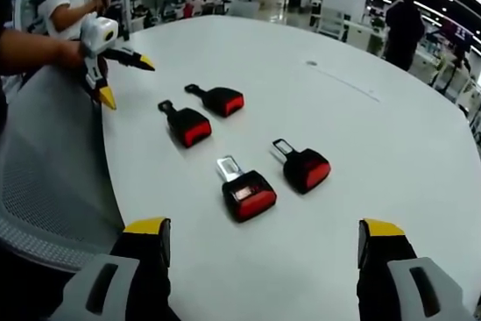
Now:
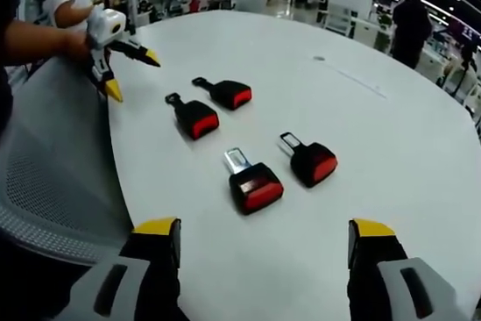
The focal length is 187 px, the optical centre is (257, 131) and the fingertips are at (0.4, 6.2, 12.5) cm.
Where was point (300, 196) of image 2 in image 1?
[293, 202]
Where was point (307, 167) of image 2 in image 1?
[301, 174]
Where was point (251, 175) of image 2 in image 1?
[244, 183]
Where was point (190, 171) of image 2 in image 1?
[183, 179]
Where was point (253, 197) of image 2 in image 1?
[246, 205]
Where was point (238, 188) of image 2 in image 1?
[232, 196]
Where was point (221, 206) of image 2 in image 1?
[214, 214]
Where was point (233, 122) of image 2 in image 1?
[225, 129]
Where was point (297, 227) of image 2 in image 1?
[292, 233]
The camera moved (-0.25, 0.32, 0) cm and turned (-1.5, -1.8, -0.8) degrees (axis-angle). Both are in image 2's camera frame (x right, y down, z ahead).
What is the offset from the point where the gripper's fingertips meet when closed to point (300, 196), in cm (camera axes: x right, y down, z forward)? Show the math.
Match in image 1: (293, 202)
Lens distortion: small
Corrected for the turn = (293, 202) rotated by (1.5, 1.8, 0.8) degrees = (298, 197)
Disparity in x = 298 - 300 = -2 px, too small to triangulate
Estimated depth ≈ 22.0 cm
Right of the camera ≈ 5.4 cm
Down from the camera ≈ 8.0 cm
Offset = (right, down, depth) - fingertips = (5.4, 8.0, 22.0) - (0.4, 6.2, 12.5) = (5.0, 1.8, 9.5) cm
If I closed now, would that point be between the fingertips? no
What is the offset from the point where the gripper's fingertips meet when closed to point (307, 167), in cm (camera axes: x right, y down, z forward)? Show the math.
Match in image 1: (301, 174)
Lens distortion: small
Corrected for the turn = (301, 174) rotated by (1.5, 1.8, 0.8) degrees = (306, 170)
Disparity in y = 170 - 167 = 3 px, too small to triangulate
Estimated depth ≈ 21.9 cm
Right of the camera ≈ 6.2 cm
Down from the camera ≈ 4.4 cm
Offset = (right, down, depth) - fingertips = (6.2, 4.4, 21.9) - (0.4, 6.2, 12.5) = (5.8, -1.8, 9.4) cm
If I closed now, would that point be between the fingertips? no
